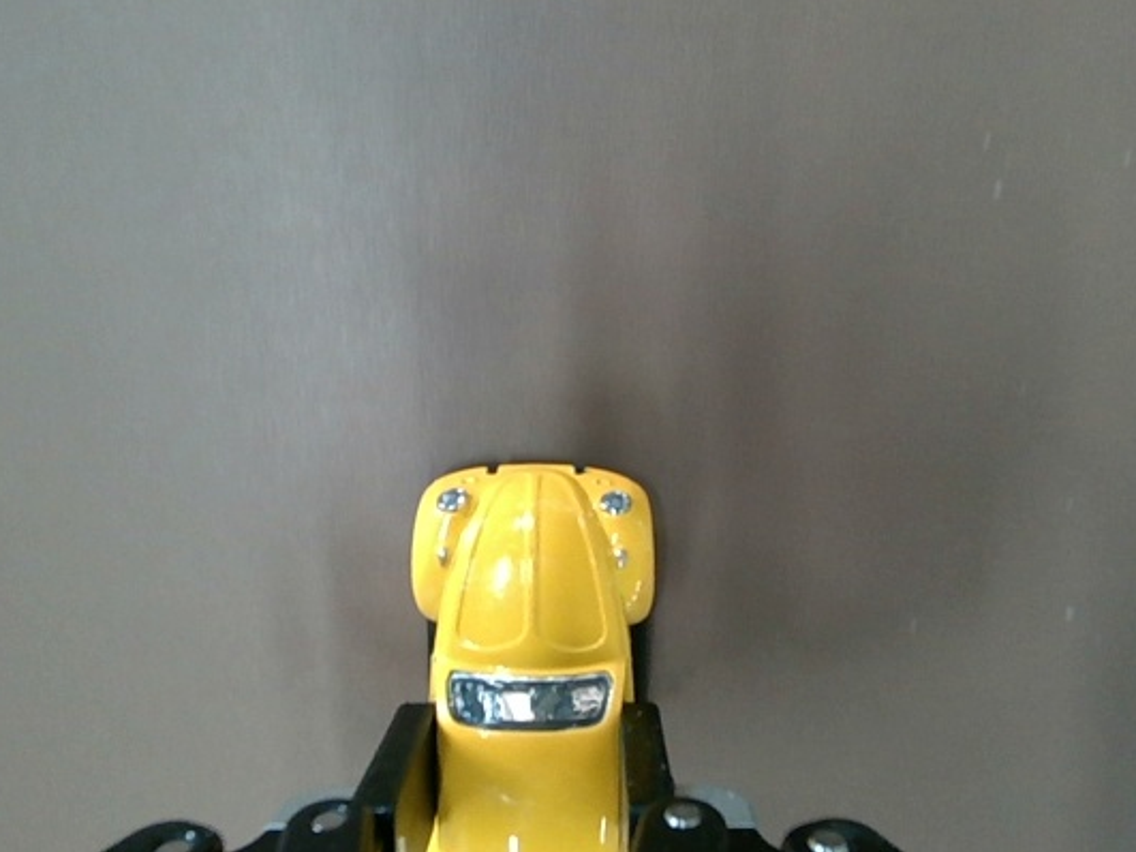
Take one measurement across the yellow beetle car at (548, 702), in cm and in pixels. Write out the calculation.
Actual size: about 3.3 cm
Edge pixels: (433, 702), (630, 702)
Size in pixels = 630 - 433 = 197 px
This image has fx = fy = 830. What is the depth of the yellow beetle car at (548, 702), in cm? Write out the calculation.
Distance = focal length * actual size / size in pixels = 830 * 3.3 / 197 = 13.9 cm
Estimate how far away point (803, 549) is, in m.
0.178
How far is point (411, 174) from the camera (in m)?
0.161
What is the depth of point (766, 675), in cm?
18.3
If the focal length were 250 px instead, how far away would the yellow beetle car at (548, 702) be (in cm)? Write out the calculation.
Distance = focal length * actual size / size in pixels = 250 * 3.3 / 197 = 4.2 cm
